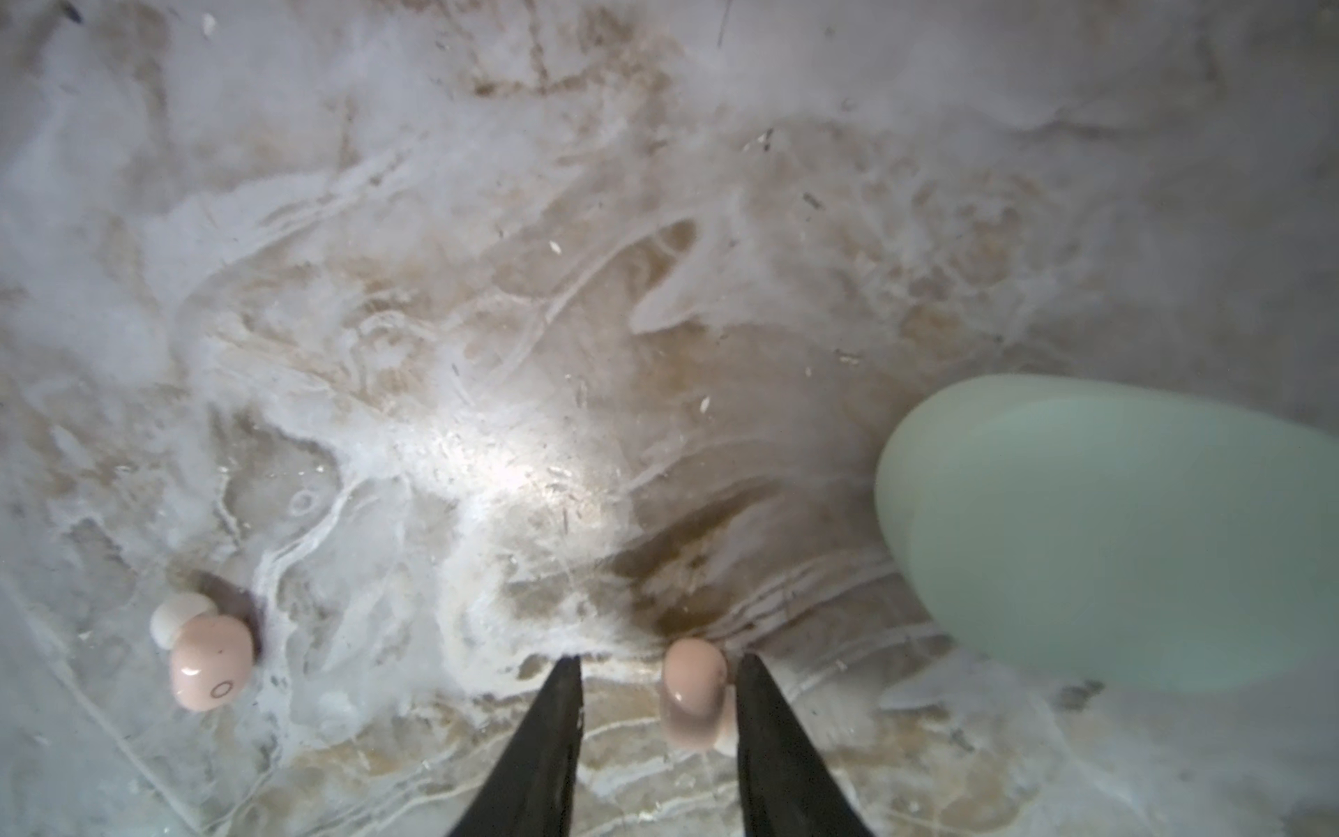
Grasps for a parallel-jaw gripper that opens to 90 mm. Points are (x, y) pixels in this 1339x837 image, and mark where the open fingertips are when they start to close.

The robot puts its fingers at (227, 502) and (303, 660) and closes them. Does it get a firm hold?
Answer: No

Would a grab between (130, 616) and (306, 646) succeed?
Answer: Yes

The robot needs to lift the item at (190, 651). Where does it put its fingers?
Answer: [[159, 661], [295, 610]]

